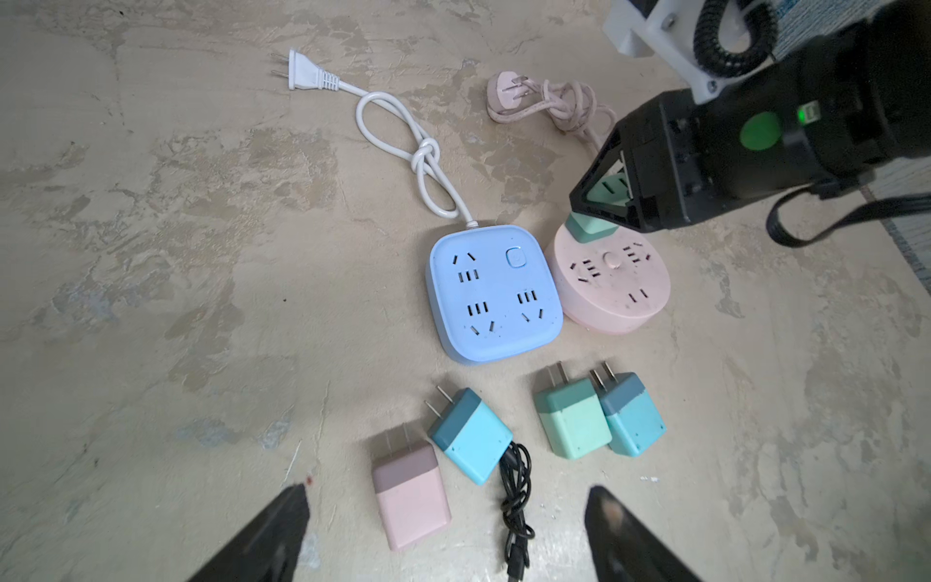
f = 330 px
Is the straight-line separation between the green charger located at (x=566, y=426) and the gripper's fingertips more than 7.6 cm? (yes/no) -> Yes
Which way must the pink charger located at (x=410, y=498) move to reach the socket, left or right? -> right
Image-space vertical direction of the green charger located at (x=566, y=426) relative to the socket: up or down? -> down
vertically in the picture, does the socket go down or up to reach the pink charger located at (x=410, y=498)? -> down
